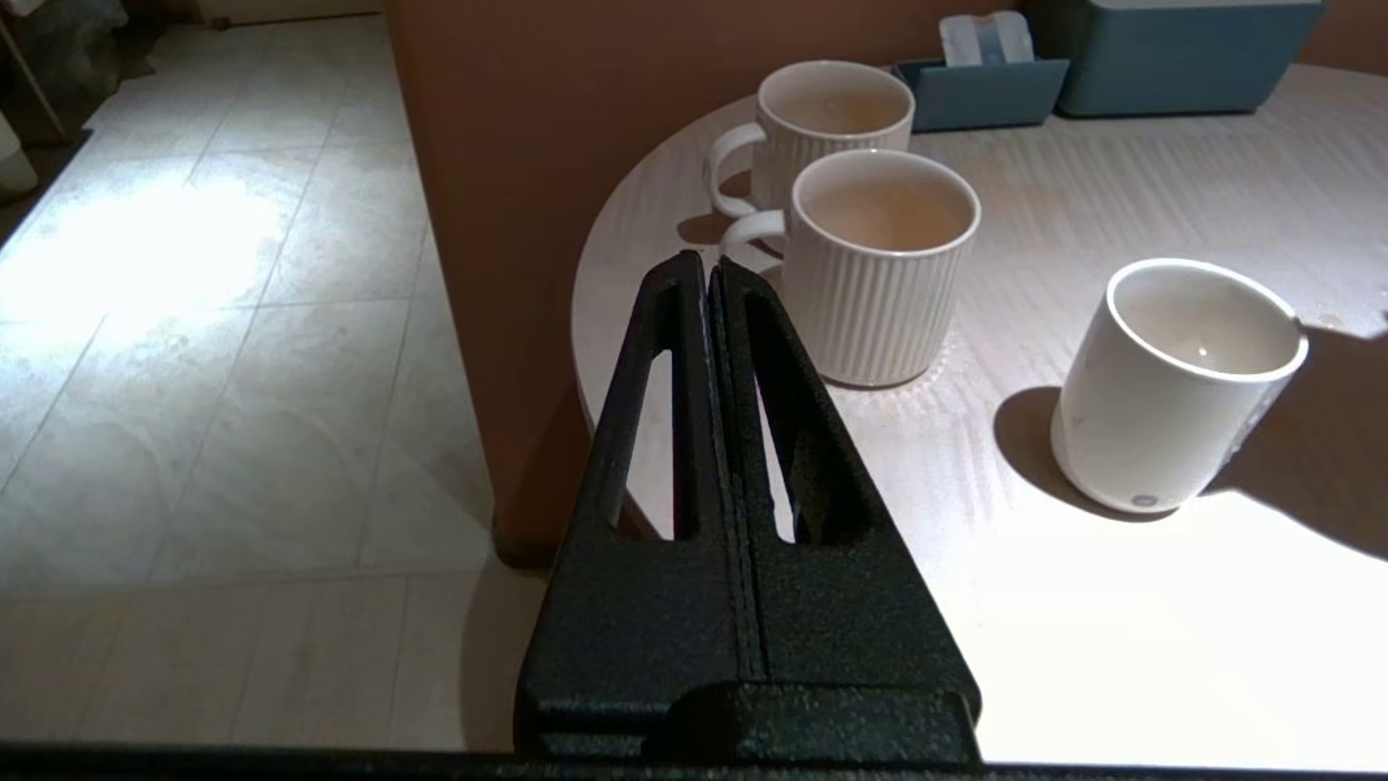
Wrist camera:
The length of the cup is about 11.9 cm.
In camera coordinates, the cup has a depth of 32.8 cm.
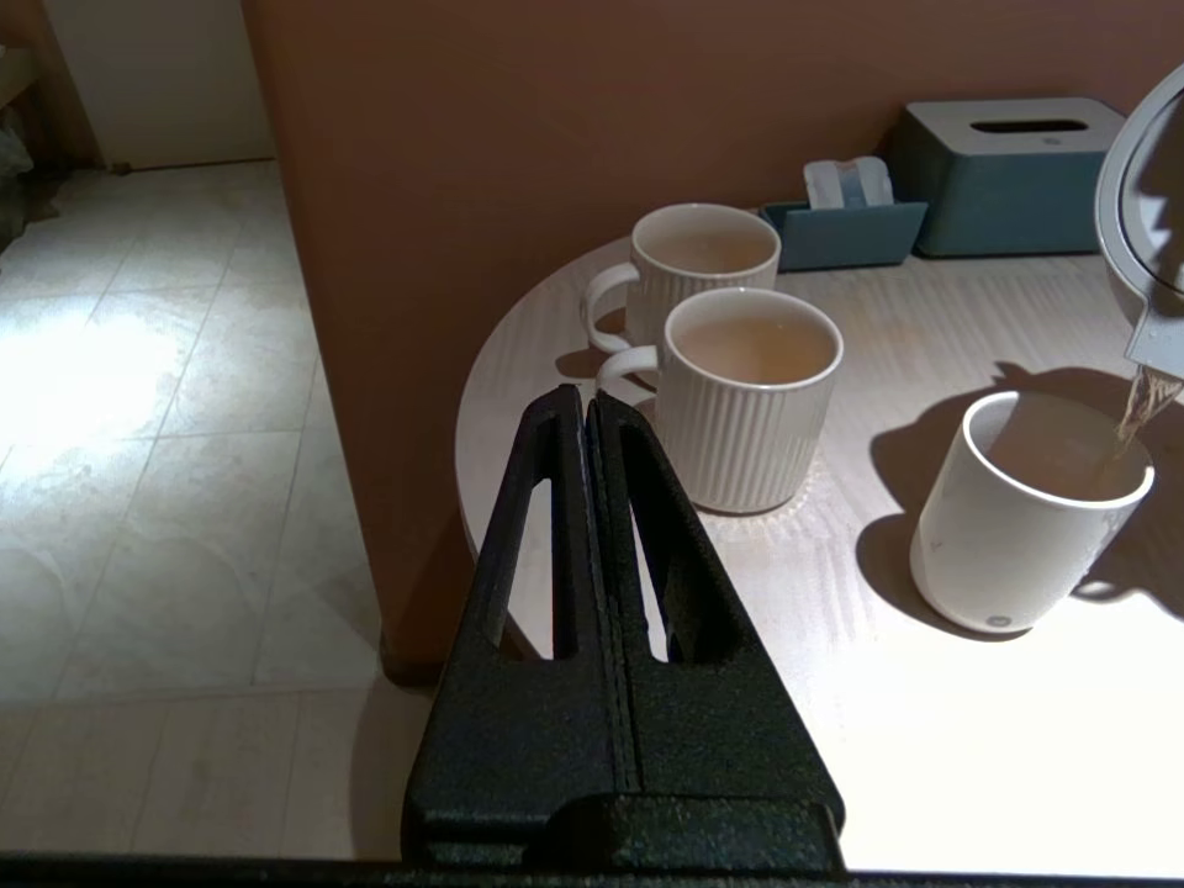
The length of the plain white cup is about 11.9 cm.
In camera coordinates, the plain white cup has a depth of 33.2 cm.
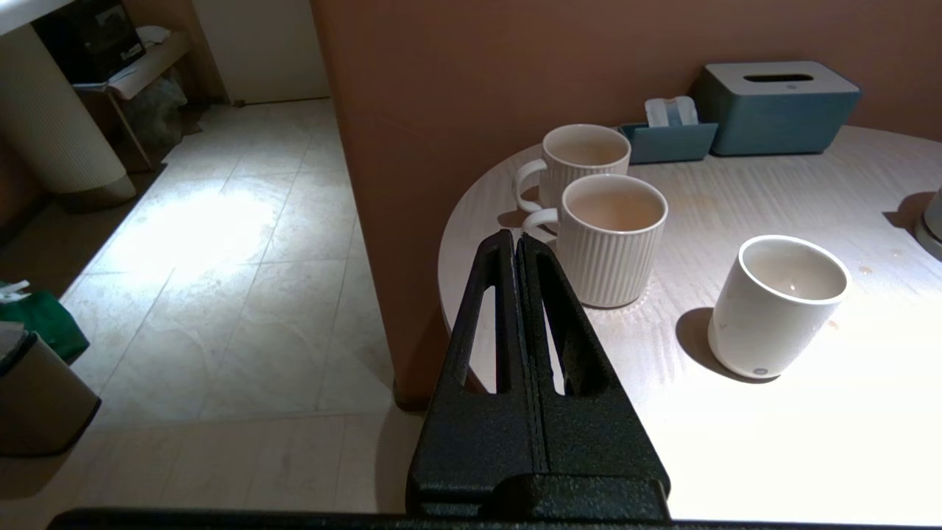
The length of the small plain cup is about 12.1 cm.
In camera coordinates, the small plain cup has a depth of 33.2 cm.
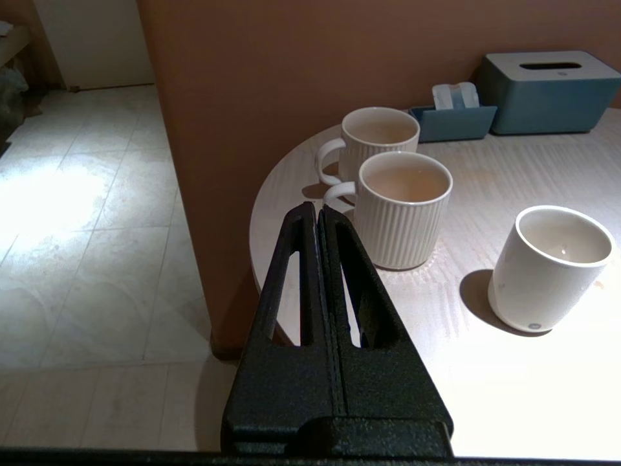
The length of the small smooth white cup is about 12.0 cm.
In camera coordinates, the small smooth white cup has a depth of 32.9 cm.
